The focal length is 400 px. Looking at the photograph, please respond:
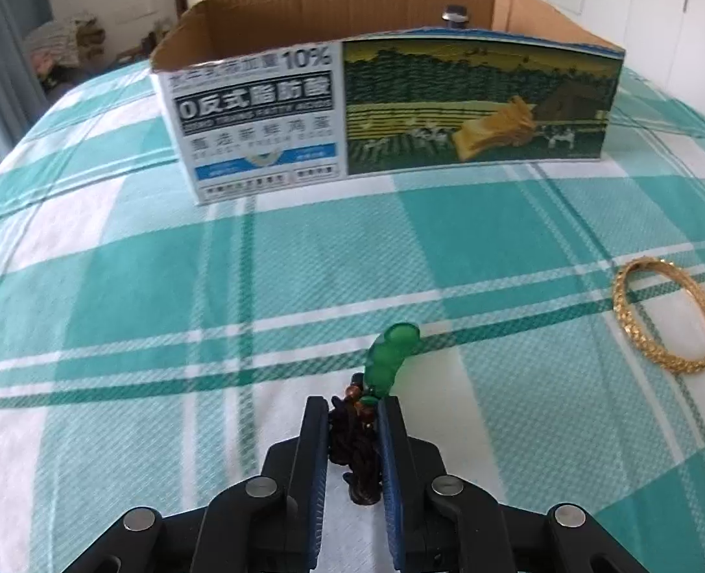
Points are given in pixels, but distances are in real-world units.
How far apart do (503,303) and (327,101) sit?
0.12 m

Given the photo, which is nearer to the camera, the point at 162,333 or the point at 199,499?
the point at 199,499

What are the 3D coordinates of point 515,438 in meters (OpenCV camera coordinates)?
(0.054, 0.050, 0.119)

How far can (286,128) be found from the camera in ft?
0.62

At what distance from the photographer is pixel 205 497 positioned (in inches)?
4.24

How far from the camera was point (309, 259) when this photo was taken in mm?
177

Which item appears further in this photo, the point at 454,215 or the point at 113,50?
the point at 113,50

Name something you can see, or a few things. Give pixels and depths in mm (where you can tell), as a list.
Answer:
- green pendant (394, 356): 129 mm
- gold bangle (638, 335)
- dark knotted cord (355, 451)
- open printed cardboard box (385, 104): 188 mm

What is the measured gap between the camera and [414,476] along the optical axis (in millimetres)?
76

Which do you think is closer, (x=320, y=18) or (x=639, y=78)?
(x=320, y=18)

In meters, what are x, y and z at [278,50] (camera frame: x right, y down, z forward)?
(-0.033, -0.106, 0.155)

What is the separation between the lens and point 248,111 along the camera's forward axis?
17.6 centimetres

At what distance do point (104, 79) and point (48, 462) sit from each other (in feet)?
1.93

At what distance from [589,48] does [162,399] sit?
276 millimetres

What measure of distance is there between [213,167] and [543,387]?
0.18 metres

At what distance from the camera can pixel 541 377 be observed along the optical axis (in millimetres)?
133

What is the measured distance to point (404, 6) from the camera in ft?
1.00

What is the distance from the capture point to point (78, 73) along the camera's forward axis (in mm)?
1492
